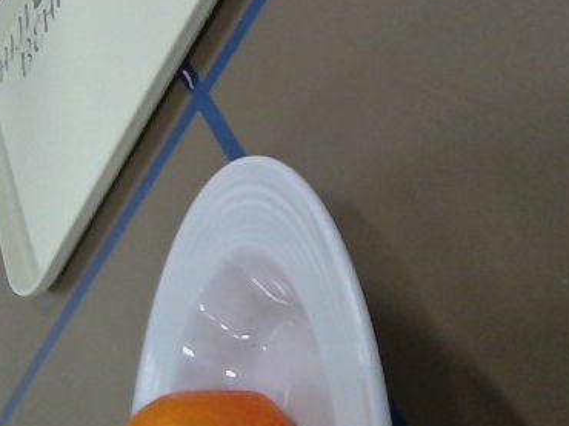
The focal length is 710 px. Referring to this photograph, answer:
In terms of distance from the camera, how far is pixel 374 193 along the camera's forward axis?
25.9 cm

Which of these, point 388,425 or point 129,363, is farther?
point 129,363

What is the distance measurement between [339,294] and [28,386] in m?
0.34

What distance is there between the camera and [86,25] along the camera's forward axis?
0.46 m

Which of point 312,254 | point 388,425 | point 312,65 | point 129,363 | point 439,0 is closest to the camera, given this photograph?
point 388,425

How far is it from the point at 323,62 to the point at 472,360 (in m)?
0.14

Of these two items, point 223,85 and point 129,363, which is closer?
point 223,85

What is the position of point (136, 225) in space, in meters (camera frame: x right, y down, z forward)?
(-0.079, 0.006, 0.382)

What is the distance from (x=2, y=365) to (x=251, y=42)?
28.7 centimetres

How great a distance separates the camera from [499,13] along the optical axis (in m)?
0.23

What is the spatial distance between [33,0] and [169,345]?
37.6 centimetres

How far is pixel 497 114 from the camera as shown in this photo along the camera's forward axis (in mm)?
225

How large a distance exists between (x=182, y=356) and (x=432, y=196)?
0.11 meters

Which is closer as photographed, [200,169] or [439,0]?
[439,0]

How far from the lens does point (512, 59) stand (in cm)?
22.3

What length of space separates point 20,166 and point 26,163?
0.037 ft

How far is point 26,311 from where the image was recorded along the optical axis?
0.47 m

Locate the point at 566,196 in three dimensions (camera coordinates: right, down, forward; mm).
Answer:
(82, -5, 204)

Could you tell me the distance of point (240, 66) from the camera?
33.3cm

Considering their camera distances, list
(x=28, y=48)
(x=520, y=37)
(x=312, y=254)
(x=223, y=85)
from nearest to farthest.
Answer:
(x=312, y=254), (x=520, y=37), (x=223, y=85), (x=28, y=48)

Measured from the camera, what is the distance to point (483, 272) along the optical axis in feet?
0.72

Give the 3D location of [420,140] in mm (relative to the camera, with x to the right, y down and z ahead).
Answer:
(48, -25, 247)

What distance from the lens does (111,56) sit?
16.86 inches
